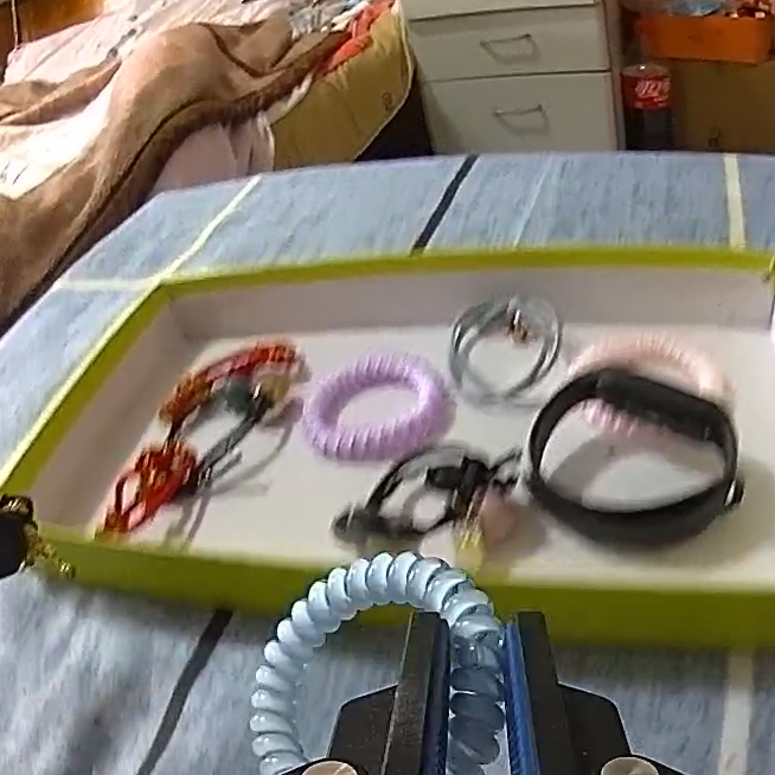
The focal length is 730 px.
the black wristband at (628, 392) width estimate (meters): 0.067
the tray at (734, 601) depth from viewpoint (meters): 0.163
